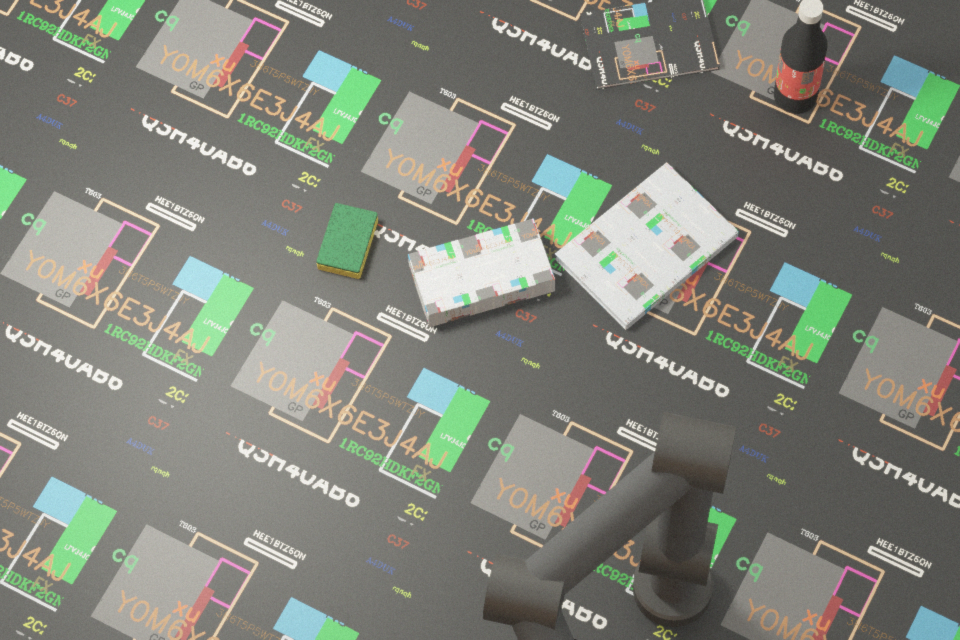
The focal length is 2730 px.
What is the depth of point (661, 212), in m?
3.631
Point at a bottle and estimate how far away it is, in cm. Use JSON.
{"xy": [801, 61], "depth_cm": 358.0}
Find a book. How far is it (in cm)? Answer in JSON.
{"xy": [646, 245], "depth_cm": 361.2}
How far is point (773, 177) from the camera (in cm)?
366.8
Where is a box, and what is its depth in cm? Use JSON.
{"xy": [481, 272], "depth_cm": 357.5}
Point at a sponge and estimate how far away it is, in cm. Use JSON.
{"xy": [347, 240], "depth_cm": 361.4}
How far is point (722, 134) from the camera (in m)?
3.697
